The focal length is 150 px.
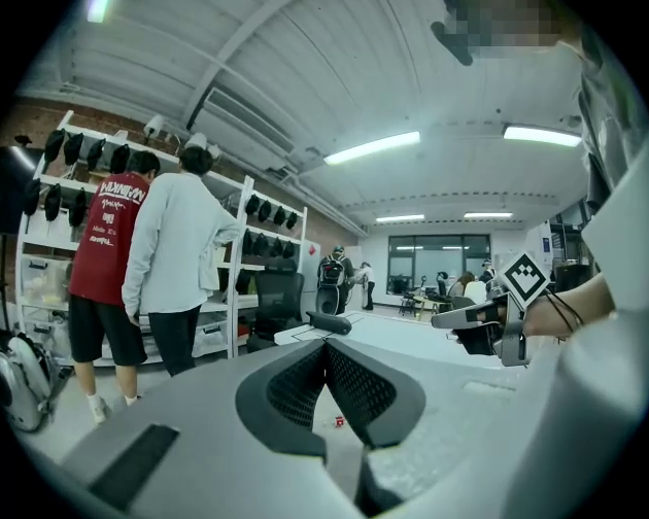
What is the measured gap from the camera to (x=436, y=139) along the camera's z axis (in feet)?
5.141

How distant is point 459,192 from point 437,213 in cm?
131.6

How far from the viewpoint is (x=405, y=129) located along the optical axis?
1557 millimetres

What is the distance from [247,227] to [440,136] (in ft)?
9.060

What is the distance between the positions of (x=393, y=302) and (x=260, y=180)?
17.273 feet

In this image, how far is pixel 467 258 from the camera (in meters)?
4.087

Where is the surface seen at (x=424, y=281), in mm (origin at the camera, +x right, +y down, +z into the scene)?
(3169, 702, 4391)

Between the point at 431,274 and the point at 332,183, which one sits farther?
the point at 431,274

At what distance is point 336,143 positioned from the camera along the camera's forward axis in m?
2.035

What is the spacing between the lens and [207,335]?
1132 mm

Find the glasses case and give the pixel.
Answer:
(329, 322)

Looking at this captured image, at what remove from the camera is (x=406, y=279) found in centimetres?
504.5

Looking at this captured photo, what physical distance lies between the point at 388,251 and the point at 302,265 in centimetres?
413.1

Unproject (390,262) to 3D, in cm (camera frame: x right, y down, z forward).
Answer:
(241.0, 9.4, 538.8)

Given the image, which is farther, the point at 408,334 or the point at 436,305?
the point at 436,305

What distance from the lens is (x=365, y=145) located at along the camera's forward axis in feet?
5.192

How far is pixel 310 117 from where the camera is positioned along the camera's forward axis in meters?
1.586

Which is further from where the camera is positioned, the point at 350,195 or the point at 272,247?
the point at 350,195
